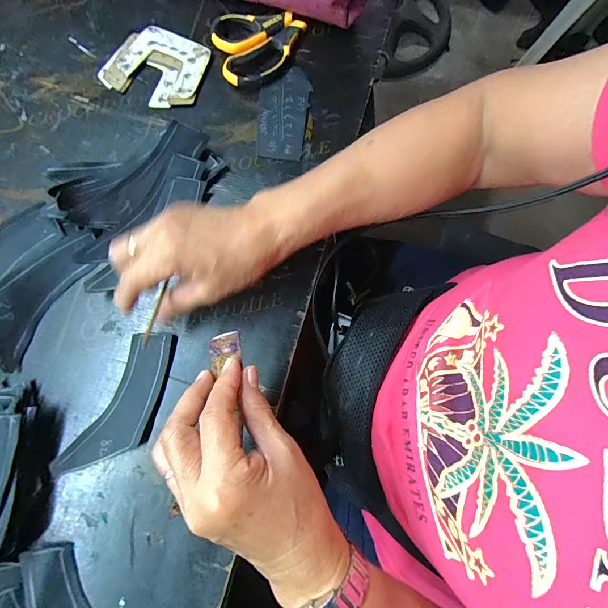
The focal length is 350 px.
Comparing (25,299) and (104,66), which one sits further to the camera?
(104,66)

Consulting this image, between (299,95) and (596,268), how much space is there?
0.321 metres

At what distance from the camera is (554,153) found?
0.772ft

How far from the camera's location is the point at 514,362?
201mm

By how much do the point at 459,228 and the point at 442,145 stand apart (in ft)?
1.205

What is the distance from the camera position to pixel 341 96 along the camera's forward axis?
1.242 feet

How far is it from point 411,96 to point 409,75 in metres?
0.085

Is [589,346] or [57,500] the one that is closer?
[589,346]

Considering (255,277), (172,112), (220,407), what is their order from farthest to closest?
(172,112) > (255,277) > (220,407)

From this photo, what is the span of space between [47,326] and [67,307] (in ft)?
0.079

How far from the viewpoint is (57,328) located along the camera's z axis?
0.321 m

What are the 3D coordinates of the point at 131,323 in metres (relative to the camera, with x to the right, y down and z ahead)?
(-0.158, 0.017, 0.323)

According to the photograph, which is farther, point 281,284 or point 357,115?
point 357,115

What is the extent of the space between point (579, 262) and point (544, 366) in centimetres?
5.8

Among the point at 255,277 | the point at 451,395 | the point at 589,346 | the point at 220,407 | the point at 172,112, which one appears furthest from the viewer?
the point at 172,112

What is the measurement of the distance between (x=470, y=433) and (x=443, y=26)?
5.171 ft

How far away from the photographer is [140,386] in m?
0.310

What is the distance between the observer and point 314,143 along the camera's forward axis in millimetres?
365

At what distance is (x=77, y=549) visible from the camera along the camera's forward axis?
28.2 cm

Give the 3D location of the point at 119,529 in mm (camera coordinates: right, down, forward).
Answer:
(-150, 184, 286)

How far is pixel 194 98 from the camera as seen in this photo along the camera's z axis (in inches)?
14.59

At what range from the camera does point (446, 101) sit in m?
0.270

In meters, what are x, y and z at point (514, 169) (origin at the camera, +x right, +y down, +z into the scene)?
(0.162, -0.103, 0.270)
